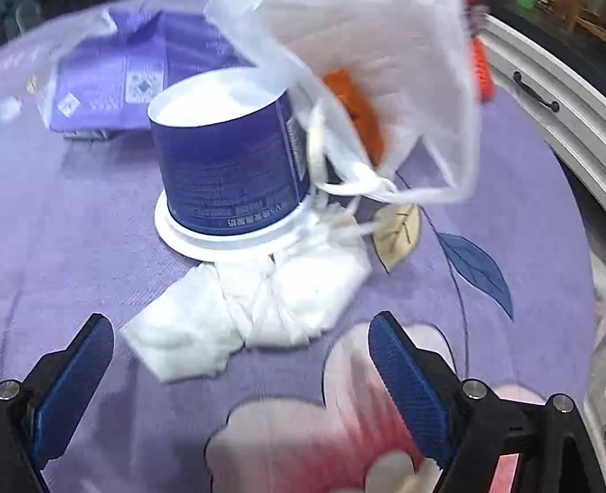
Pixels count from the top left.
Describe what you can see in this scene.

A table covered with a purple cloth printed with a flower and leaves holds a dark blue cup on a white lid-like disc, with a crumpled white tissue in front of it. Behind them are a purple package and a translucent white plastic bag with something orange showing near it. A white drawer with a dark handle is visible at the upper right.

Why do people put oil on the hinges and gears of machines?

Oil reduces friction, so the moving parts run smoothly and wear out more slowly.

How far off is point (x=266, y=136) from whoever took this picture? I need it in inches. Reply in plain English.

Point (x=266, y=136) has a depth from the camera of 5.2in.

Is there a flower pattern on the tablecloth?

Yes, a large pink and white flower.

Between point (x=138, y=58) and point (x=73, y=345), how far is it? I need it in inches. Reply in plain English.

Going straight from point (x=73, y=345) to point (x=138, y=58) covers 6.7in.

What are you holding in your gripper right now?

Nothing; the gripper's jaws are open and empty.

